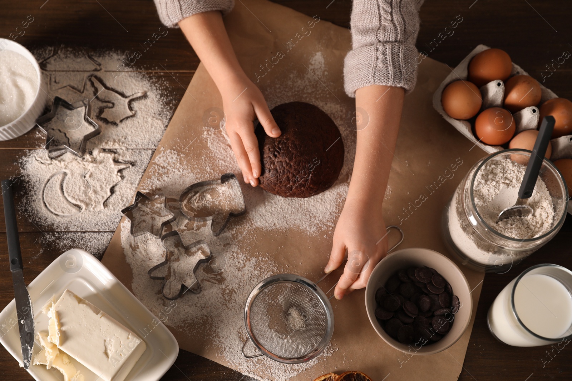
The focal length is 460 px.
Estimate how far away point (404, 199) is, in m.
0.587
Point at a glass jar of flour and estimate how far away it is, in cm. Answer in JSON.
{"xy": [491, 200], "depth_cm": 48.9}
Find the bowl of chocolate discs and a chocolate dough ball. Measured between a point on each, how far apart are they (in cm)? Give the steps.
Bowl of chocolate discs: at (418, 300), depth ~ 50.7 cm
Chocolate dough ball: at (300, 152), depth ~ 54.6 cm
Gap in the image plane ~ 21.0 cm
Depth gap = 54.6 - 50.7 = 3.9 cm
Total distance = sqrt(gap in the image plane**2 + depth gap**2) = sqrt(21.0**2 + 3.9**2) = 21.4 cm
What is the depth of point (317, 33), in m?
0.639
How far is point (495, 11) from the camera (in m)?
0.634
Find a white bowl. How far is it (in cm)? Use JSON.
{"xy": [444, 271], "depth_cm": 50.5}
